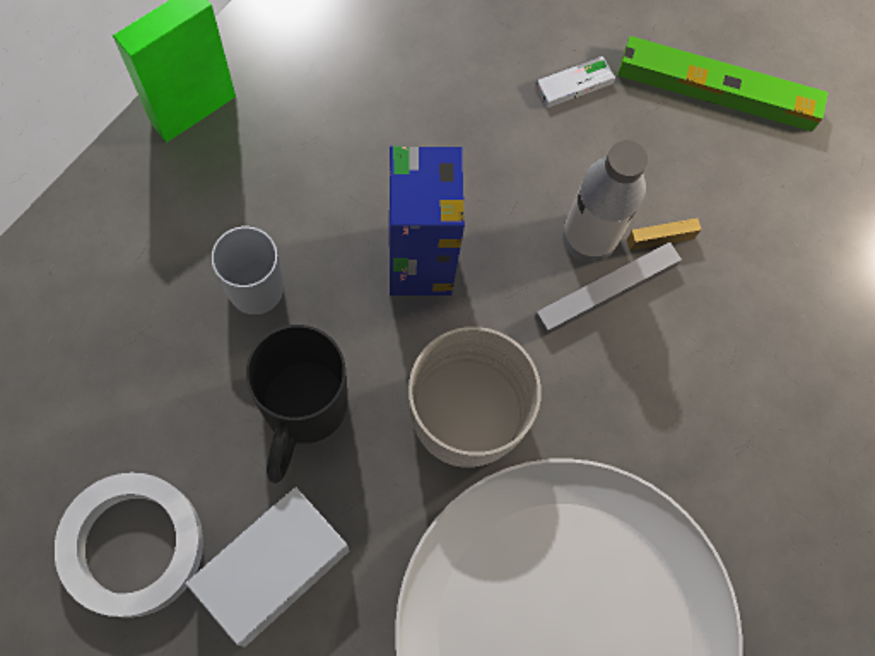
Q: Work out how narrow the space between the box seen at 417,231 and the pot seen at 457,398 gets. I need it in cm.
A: 5.6 centimetres
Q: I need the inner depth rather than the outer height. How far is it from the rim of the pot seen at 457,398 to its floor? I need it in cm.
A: 7.5 centimetres
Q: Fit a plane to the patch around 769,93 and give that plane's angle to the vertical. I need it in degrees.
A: 89°
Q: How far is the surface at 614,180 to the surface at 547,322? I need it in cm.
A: 14.7 centimetres
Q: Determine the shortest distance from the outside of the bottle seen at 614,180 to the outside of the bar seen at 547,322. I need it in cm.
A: 1.7 centimetres
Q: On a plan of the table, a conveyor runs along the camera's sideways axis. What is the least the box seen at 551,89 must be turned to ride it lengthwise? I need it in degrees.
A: 24°
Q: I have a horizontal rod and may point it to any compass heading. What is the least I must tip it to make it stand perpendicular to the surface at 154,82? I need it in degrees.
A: 0°
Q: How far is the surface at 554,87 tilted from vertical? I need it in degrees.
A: 89°
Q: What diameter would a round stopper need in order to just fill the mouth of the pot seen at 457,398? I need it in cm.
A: 9.7 centimetres
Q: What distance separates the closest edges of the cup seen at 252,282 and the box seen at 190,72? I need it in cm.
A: 13.8 centimetres
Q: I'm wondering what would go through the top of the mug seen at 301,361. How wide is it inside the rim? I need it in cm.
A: 7.0 centimetres
